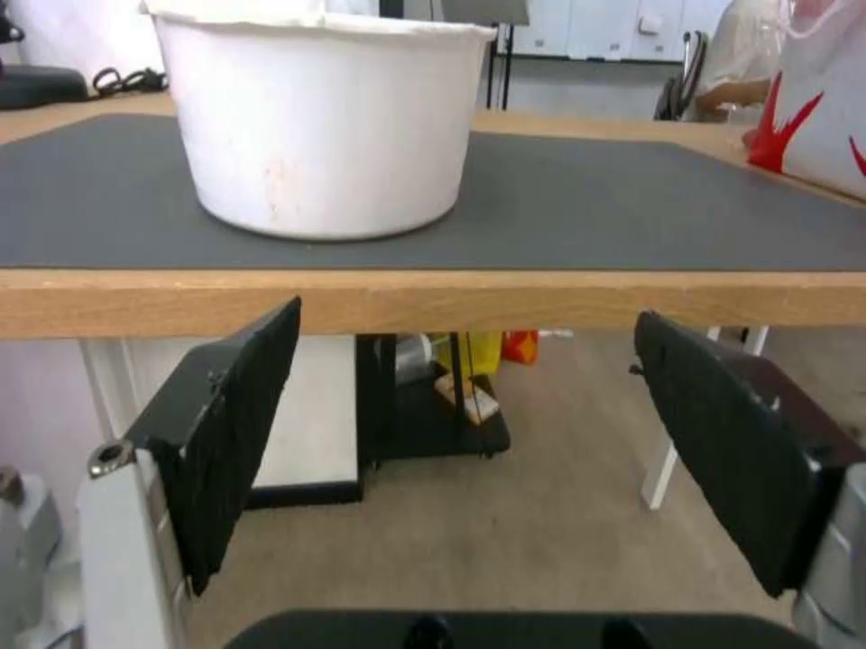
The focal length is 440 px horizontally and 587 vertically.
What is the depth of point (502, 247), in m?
0.299
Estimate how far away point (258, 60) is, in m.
0.223
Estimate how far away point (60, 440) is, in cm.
90.1
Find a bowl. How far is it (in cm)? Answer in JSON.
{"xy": [320, 114], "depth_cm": 23.7}
